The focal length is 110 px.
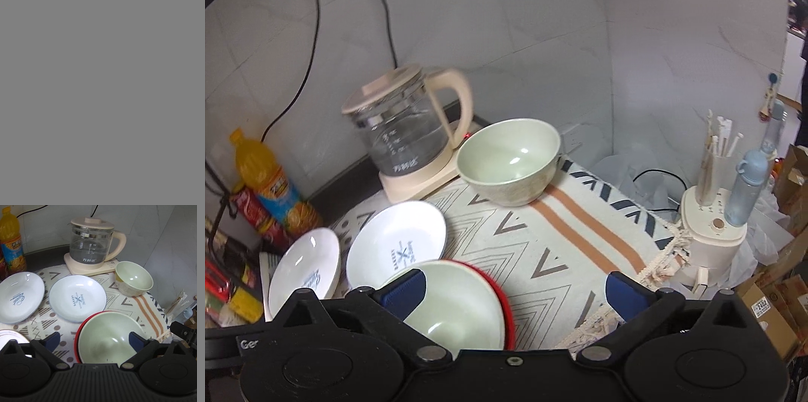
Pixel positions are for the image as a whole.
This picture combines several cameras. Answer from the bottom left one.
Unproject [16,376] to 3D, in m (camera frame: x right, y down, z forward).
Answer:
(-0.044, 0.039, 0.039)

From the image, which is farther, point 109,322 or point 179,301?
point 179,301

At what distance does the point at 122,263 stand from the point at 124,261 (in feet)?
0.044

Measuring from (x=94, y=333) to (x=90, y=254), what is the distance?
9.72 inches

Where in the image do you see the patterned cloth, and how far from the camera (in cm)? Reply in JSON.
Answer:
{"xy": [126, 301], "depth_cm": 37.6}

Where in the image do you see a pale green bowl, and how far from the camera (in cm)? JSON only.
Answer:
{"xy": [108, 338], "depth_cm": 27.4}

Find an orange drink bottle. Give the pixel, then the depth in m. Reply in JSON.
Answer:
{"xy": [11, 242], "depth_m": 0.230}

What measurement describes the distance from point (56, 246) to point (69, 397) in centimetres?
52.3

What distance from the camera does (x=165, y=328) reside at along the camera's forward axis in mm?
364

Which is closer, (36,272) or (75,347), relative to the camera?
(75,347)

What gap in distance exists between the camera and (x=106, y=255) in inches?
15.46

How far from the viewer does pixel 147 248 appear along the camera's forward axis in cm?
78.4

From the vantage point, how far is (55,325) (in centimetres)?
28.2

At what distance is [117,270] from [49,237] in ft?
1.019

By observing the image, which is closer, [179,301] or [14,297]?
[14,297]

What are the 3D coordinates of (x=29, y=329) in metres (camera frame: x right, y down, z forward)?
(-0.183, 0.069, 0.255)

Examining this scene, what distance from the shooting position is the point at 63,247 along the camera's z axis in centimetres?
44.0

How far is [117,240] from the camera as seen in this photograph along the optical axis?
1.897 ft

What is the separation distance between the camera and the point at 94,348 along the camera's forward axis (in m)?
0.246

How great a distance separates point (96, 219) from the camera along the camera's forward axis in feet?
0.967

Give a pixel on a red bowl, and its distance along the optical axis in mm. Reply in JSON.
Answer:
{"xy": [78, 333], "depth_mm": 208}

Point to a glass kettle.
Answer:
[91,242]
